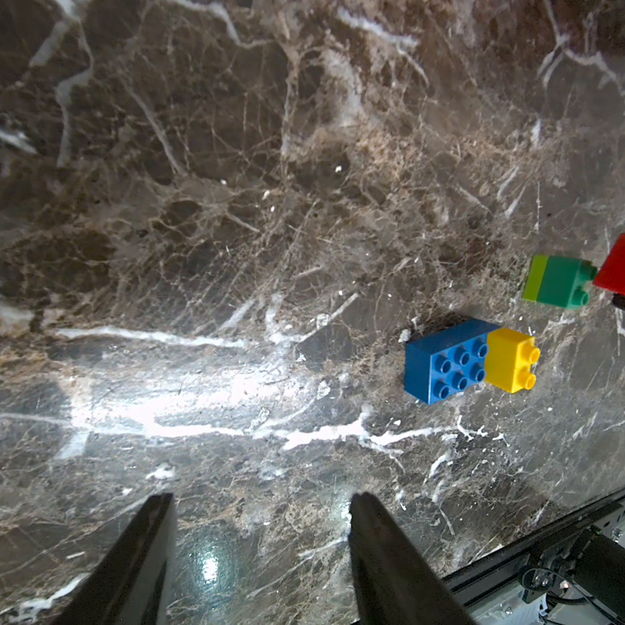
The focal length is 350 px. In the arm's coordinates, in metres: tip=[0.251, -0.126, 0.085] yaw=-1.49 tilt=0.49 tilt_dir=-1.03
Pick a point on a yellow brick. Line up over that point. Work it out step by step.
Yellow brick: pixel (513, 352)
Where the gripper would land: (189, 388)
Gap right in the picture: about 0.183 m
Gap up in the picture: about -0.002 m
Picture right, in the arm's axes = (cos(yaw), sin(yaw)) = (cos(-1.49), sin(-1.49)) = (0.081, -0.997)
Picture up, in the arm's axes = (-sin(yaw), cos(yaw)) = (0.997, 0.081)
Move = gap right * picture right + gap up * picture up = 0.183 * (0.081, -0.997) + (-0.002) * (0.997, 0.081) = (0.013, -0.183) m
Target = tip + move = (0.251, -0.126) + (0.013, -0.183) = (0.264, -0.309) m
Length of the move = sqrt(0.013^2 + (-0.183)^2) = 0.183 m
Lined up before moving (within 0.02 m)? 0.183 >= 0.02, so no
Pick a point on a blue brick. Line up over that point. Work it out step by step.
Blue brick: pixel (444, 359)
Where the gripper would land: (189, 388)
Gap right in the picture: about 0.143 m
Gap up in the picture: about -0.004 m
Picture right, in the arm's axes = (cos(yaw), sin(yaw)) = (cos(-1.49), sin(-1.49)) = (0.081, -0.997)
Picture up, in the arm's axes = (-sin(yaw), cos(yaw)) = (0.997, 0.081)
Move = gap right * picture right + gap up * picture up = 0.143 * (0.081, -0.997) + (-0.004) * (0.997, 0.081) = (0.008, -0.143) m
Target = tip + move = (0.251, -0.126) + (0.008, -0.143) = (0.259, -0.269) m
Length of the move = sqrt(0.008^2 + (-0.143)^2) = 0.143 m
Lined up before moving (within 0.02 m)? 0.143 >= 0.02, so no
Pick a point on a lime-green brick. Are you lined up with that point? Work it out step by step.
Lime-green brick: pixel (537, 267)
Where the gripper would land: (189, 388)
Gap right in the picture: about 0.254 m
Gap up in the picture: about 0.037 m
Picture right, in the arm's axes = (cos(yaw), sin(yaw)) = (cos(-1.49), sin(-1.49)) = (0.081, -0.997)
Picture up, in the arm's axes = (-sin(yaw), cos(yaw)) = (0.997, 0.081)
Move = gap right * picture right + gap up * picture up = 0.254 * (0.081, -0.997) + 0.037 * (0.997, 0.081) = (0.057, -0.250) m
Target = tip + move = (0.251, -0.126) + (0.057, -0.250) = (0.308, -0.376) m
Length of the move = sqrt(0.057^2 + (-0.250)^2) = 0.256 m
Lined up (within 0.02 m)? 0.256 >= 0.02, so no
